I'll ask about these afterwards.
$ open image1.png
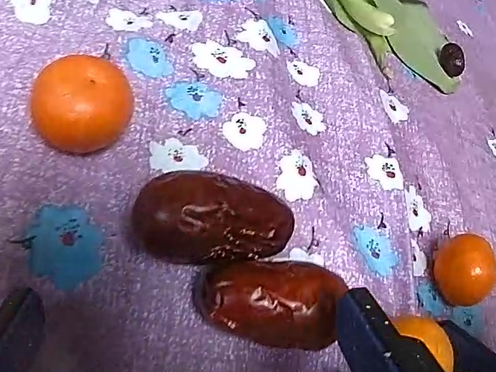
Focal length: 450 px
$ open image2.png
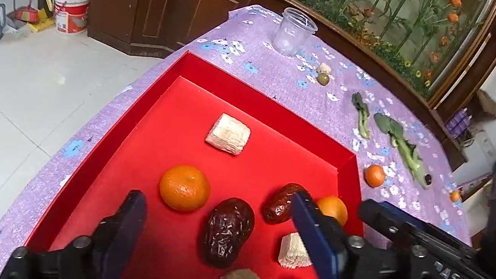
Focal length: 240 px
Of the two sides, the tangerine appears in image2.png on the right.
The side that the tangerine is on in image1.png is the left.
